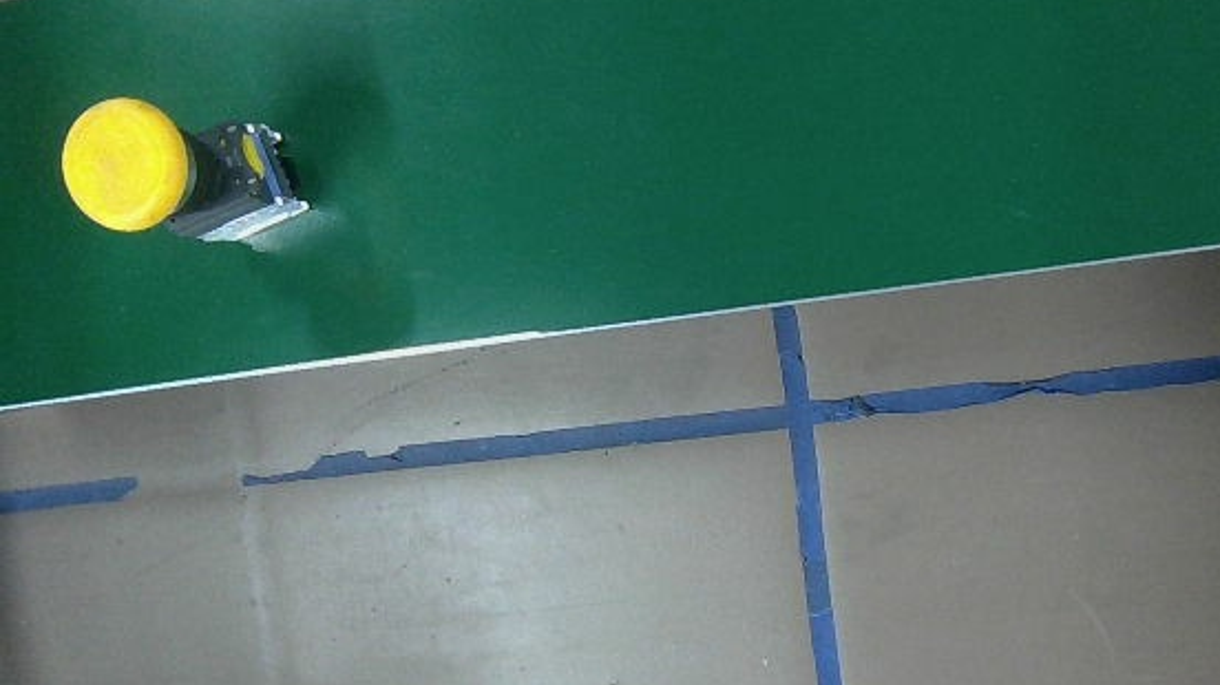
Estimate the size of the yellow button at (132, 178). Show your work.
True size ≈ 3.8 cm
Opposite edges: (96, 104), (156, 225)
Size in the image = √((156 − 96)² + (225 − 104)²) = 135 px
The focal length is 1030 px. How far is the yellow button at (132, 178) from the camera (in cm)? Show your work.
Depth = focal length × true size / size in the image = 1030 × 3.8 / 135 = 29.0 cm
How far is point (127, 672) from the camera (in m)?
0.477
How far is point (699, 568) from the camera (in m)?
0.439
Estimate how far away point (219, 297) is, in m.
0.378
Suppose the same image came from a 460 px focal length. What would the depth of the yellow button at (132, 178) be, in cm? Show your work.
Depth = focal length × true size / size in the image = 460 × 3.8 / 135 = 12.9 cm
